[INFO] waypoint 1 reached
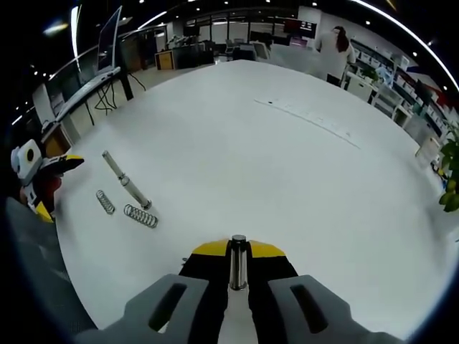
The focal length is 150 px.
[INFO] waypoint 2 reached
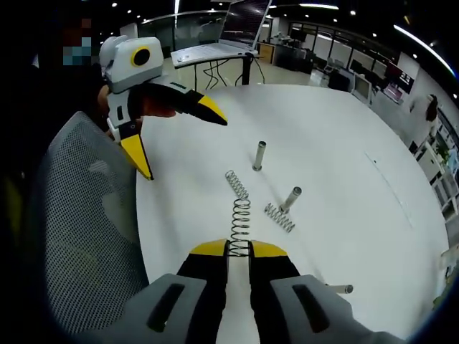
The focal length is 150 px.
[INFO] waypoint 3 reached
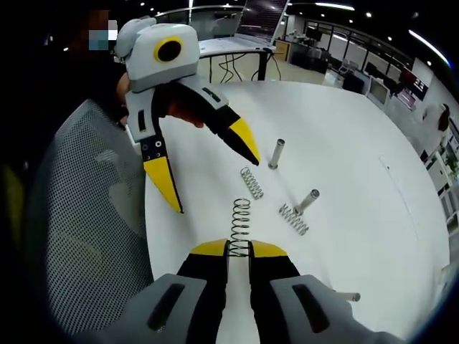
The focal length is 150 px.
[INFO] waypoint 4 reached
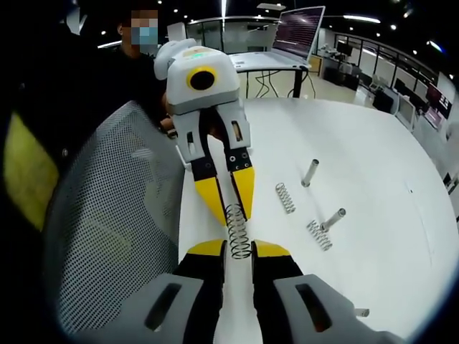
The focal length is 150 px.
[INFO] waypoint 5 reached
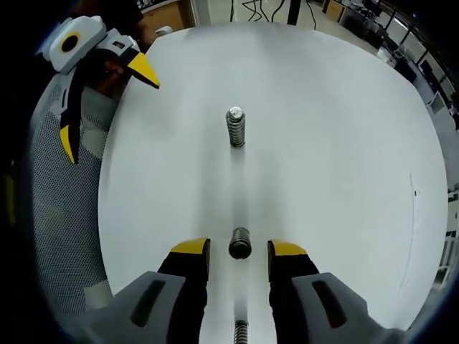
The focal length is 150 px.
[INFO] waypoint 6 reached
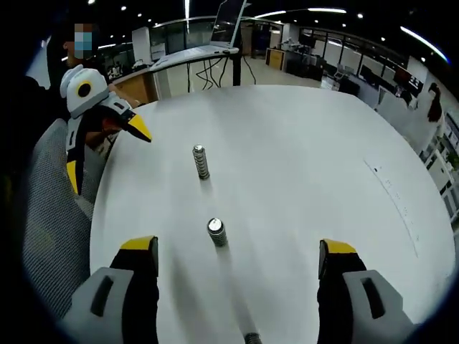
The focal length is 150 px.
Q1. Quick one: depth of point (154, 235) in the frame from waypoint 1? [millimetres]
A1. The camera is 154mm from point (154, 235) in the frame from waypoint 1.

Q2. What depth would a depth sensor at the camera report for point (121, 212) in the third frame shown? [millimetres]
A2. Point (121, 212) in the third frame shown sits about 179mm away.

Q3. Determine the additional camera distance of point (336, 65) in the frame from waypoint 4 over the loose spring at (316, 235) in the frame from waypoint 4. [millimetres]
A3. 2714mm, approximately.

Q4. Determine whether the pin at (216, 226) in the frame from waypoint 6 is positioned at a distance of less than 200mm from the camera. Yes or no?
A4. Yes.

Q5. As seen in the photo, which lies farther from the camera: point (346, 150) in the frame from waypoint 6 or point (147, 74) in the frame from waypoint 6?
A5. The more distant is point (147, 74) in the frame from waypoint 6.

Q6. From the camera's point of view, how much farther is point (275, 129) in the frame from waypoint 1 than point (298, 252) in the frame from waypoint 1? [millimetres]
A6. By about 138mm.

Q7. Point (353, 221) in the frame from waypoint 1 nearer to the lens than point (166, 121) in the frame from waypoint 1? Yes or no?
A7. Yes.

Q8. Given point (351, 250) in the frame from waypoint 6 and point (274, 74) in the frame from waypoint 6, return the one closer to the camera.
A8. Should be point (351, 250) in the frame from waypoint 6.

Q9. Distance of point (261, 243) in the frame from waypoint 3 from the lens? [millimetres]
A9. Roughly 109mm.

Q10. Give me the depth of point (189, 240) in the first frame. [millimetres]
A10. Roughly 155mm from the viewpoint.

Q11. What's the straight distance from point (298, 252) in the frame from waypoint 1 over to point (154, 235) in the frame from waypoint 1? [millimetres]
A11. They're about 170mm apart.

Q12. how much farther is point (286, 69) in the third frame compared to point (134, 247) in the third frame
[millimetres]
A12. Looks like 2899mm.

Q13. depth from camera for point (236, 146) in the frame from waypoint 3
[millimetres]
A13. About 148mm from the camera.

